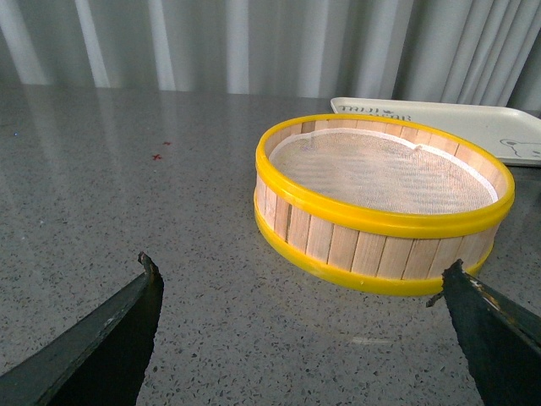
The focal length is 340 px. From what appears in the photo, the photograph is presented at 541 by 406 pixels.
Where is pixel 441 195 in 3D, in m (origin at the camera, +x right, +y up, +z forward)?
(0.162, 0.012, 0.318)

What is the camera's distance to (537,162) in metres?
0.459

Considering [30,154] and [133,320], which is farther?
[30,154]

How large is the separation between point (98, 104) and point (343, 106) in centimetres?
47.6

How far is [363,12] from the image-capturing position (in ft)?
2.136

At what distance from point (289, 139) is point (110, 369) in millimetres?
318

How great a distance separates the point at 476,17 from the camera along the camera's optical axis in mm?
619

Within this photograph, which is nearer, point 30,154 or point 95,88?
point 30,154

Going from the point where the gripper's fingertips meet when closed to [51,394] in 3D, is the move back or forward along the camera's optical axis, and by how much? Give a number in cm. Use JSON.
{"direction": "back", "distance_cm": 4.5}

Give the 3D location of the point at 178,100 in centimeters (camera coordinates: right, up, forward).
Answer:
(-18.5, 21.8, 68.1)

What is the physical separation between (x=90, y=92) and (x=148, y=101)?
0.151m

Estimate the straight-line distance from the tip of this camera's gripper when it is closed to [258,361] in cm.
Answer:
11.6

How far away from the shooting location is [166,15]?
628 mm

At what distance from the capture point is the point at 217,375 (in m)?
0.186

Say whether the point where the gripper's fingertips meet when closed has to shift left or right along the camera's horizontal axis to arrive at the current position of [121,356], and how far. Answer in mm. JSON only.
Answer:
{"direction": "left", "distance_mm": 43}

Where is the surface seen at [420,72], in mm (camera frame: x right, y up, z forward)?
(312, 282, 695)

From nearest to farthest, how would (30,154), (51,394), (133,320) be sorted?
(51,394) → (133,320) → (30,154)

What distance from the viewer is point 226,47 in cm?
68.1

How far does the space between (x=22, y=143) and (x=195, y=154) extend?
9.48 inches

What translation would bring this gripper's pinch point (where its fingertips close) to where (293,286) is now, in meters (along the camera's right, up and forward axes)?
(0.008, -0.036, 0.146)

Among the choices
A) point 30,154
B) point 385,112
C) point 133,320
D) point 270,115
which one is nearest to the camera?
point 133,320

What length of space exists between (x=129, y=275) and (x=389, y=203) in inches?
8.75

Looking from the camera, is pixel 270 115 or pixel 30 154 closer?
pixel 30 154

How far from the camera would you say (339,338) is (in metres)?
0.210

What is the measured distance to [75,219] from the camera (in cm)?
30.9

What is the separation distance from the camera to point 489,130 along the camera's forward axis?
0.606 meters

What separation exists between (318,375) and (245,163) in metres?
0.287
